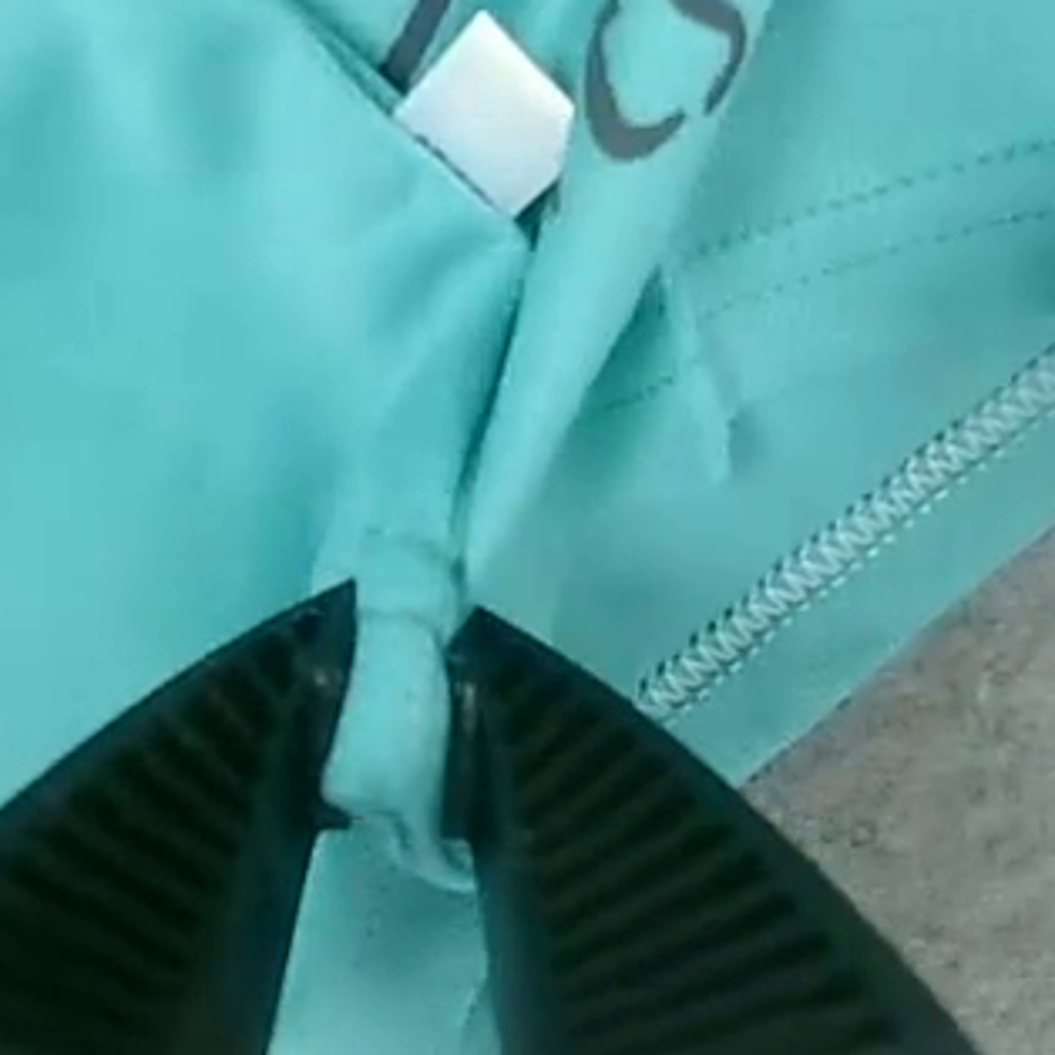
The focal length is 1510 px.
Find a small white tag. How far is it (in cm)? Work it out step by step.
Location: (488, 112)
Edges: (437, 61), (560, 171)
Apparent size = √((560 − 437)² + (171 − 61)²) = 165 px
True size ≈ 1.4 cm
Distance = focal length × true size / apparent size = 1510 × 1.4 / 165 = 12.8 cm
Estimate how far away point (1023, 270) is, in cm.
14.0
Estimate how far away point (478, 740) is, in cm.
11.5
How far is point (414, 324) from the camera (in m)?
0.13
